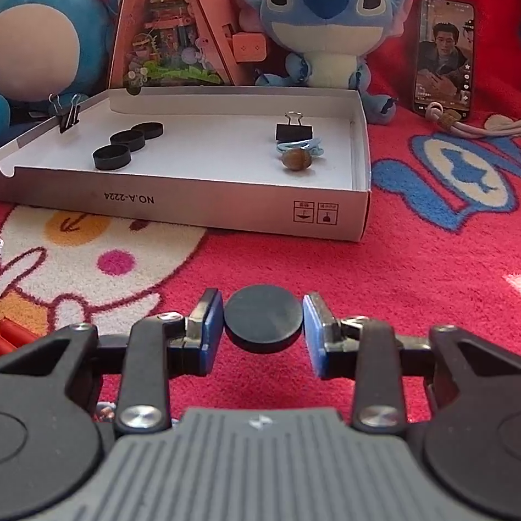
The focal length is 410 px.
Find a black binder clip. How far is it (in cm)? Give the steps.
Position in the image: (289, 132)
Edges: (276, 127), (310, 125)
Apparent span = √((310 − 276)² + (127 − 125)²) = 34 px
Actual span ≈ 3.1 cm
Depth = focal length × actual span ÷ apparent span = 410 × 3.1 ÷ 34 = 37.4 cm
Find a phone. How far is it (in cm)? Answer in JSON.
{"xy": [445, 50], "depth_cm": 46.2}
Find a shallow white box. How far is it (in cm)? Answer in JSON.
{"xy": [204, 134], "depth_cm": 40.8}
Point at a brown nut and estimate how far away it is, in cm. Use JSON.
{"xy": [295, 159], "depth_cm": 32.8}
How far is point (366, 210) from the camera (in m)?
0.238
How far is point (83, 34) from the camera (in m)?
0.445
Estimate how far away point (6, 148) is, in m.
0.313
